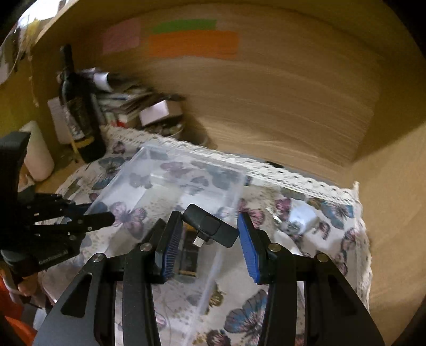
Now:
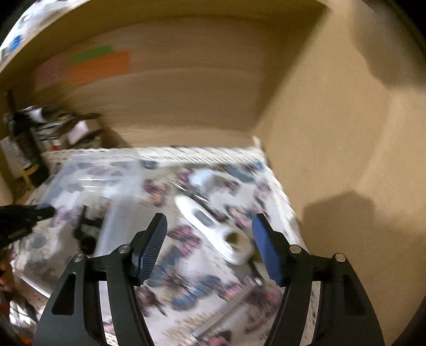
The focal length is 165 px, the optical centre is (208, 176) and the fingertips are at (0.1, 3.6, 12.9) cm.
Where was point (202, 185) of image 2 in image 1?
[305, 225]
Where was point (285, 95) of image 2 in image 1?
[397, 147]
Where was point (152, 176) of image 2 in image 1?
[247, 196]
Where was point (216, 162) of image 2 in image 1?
[313, 195]
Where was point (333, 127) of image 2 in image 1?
out of view
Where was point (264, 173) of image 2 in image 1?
[354, 223]
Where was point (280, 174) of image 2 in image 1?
[370, 230]
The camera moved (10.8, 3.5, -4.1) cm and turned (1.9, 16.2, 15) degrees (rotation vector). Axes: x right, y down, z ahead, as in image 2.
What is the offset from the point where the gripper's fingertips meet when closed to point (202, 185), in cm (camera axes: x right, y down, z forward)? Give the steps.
Match in image 1: (305, 225)
Lens distortion: too large to triangulate
Depth by eye ≈ 28.6 cm
Right of the camera = (x - centre x) * depth / focal length = (202 - 208) * 28.6 / 165 = -1.0 cm
Down from the camera = (y - centre y) * depth / focal length = (185 - 176) * 28.6 / 165 = 1.6 cm
From the fingertips = (right, down, depth) - fingertips = (-1.0, 1.6, 28.6) - (0.1, 3.6, 12.9) = (-1.1, -2.0, 15.7) cm
Between the fingers? no
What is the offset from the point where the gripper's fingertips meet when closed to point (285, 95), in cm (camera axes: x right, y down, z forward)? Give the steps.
Match in image 1: (397, 147)
Lens distortion: too large to triangulate
Depth by eye ≈ 24.4 cm
Right of the camera ≈ 13.5 cm
Down from the camera ≈ -14.5 cm
From the fingertips = (right, down, depth) - fingertips = (13.5, -14.5, 24.4) - (0.1, 3.6, 12.9) = (13.4, -18.1, 11.5) cm
Between the fingers? no
